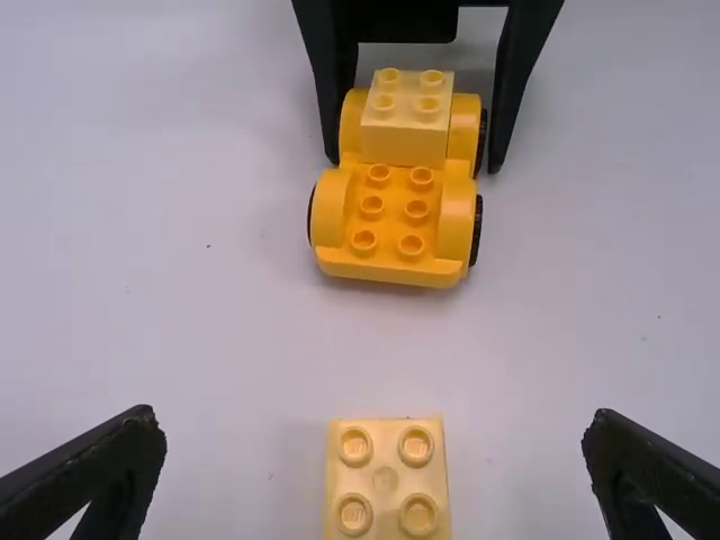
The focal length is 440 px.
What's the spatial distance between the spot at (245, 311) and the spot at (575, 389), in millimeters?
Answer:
Measured point to point, the spot at (245, 311) and the spot at (575, 389) are 118 mm apart.
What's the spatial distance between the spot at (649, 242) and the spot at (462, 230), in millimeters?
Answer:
Measured point to point, the spot at (649, 242) and the spot at (462, 230) are 83 mm apart.
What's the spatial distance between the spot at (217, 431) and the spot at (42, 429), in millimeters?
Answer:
Measured point to point, the spot at (217, 431) and the spot at (42, 429) are 60 mm apart.
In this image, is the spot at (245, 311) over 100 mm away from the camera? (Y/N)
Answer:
Y.
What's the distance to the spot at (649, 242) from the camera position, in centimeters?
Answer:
The spot at (649, 242) is at a depth of 17.2 cm.
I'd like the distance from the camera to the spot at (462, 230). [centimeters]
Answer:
The spot at (462, 230) lies at roughly 14.7 cm from the camera.
